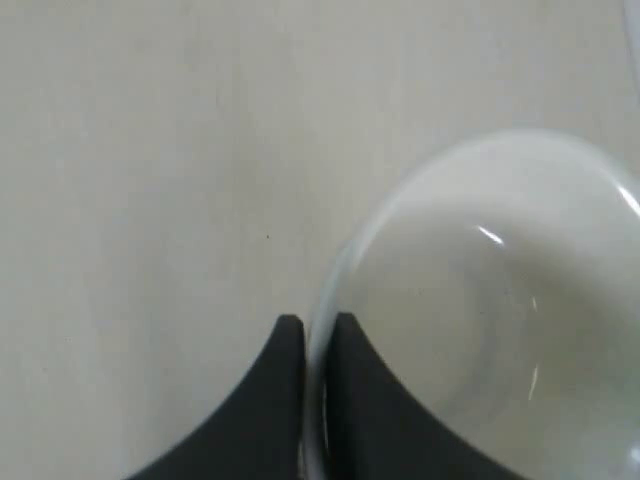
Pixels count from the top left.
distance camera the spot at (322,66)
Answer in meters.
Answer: Close to 0.340 meters.
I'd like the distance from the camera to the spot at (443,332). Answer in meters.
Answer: 0.156 meters from the camera.
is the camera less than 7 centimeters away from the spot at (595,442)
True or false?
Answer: false
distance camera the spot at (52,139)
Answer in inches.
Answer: Its depth is about 10.8 inches.
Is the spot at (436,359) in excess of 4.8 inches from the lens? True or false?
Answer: true
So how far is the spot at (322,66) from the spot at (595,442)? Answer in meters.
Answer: That's roughly 0.270 meters.
